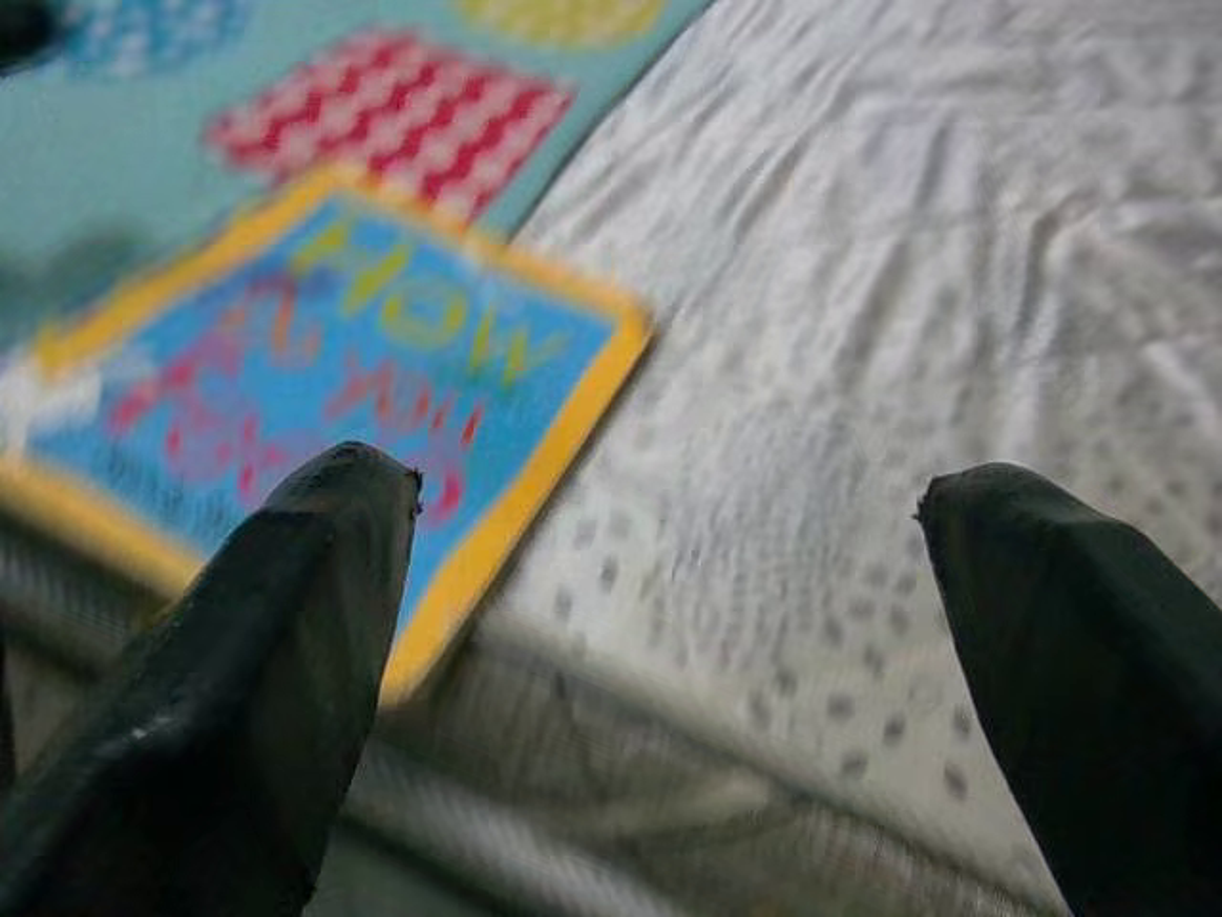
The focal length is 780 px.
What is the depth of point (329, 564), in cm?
6.9
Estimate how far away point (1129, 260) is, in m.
0.386
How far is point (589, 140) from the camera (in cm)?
39.1
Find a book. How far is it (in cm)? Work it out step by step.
Position in the image: (346, 314)
Opposite edges: (101, 299), (536, 513)
Size in pixels = sqrt((536 - 101)**2 + (513 - 299)**2) = 485 px
Actual size ~ 16.3 cm
Depth = focal length * actual size / size in pixels = 780 * 16.3 / 485 = 26.2 cm
